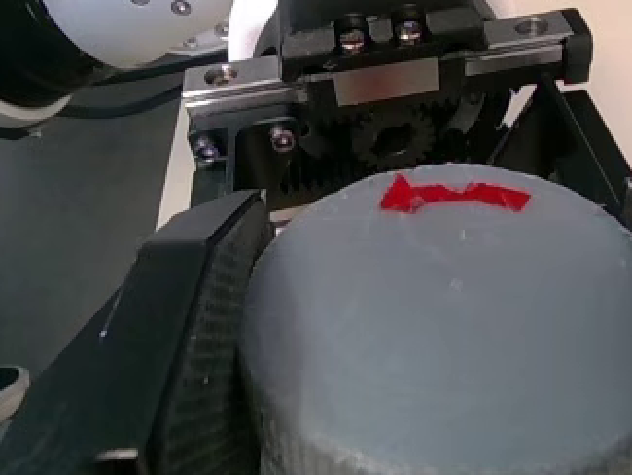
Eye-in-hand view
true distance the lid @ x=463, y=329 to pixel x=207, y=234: 28 mm
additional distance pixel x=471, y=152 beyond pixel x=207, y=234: 69 mm
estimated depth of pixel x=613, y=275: 79 mm
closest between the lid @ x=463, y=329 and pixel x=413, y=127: the lid @ x=463, y=329
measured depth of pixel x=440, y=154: 149 mm
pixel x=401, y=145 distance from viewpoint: 147 mm
